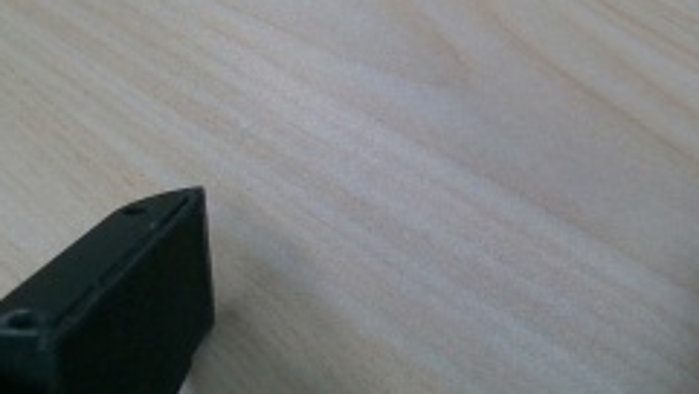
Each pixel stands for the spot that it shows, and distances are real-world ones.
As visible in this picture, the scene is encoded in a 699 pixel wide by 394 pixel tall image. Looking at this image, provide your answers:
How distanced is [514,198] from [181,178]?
0.060 meters

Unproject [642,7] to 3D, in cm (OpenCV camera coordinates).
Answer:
(6.1, -3.9, 12.3)

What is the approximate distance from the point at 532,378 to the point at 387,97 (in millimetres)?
57

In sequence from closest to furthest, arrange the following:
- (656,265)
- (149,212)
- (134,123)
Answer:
(149,212), (656,265), (134,123)

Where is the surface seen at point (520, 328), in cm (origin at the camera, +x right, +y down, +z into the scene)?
(2.7, 2.1, 9.8)

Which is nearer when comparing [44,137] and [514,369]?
[514,369]

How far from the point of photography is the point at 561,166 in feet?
0.360

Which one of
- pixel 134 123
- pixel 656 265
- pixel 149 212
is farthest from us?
pixel 134 123

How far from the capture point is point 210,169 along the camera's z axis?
4.61 inches

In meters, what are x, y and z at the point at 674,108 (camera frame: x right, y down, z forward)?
(0.061, -0.017, 0.112)

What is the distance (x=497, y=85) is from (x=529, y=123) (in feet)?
0.033

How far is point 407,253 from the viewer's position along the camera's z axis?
0.348 ft

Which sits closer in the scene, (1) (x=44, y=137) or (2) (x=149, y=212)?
(2) (x=149, y=212)

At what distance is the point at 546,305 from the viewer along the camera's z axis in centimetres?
9.9

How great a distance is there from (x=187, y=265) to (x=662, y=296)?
73 millimetres

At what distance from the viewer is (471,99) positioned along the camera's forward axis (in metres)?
0.118

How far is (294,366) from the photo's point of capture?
0.100 meters

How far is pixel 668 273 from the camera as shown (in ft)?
0.325

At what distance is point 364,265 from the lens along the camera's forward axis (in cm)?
10.6

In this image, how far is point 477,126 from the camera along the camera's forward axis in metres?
0.115

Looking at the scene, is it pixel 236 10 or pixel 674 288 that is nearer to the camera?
pixel 674 288

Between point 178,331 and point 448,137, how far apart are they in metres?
0.059

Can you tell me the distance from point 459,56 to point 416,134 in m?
0.020
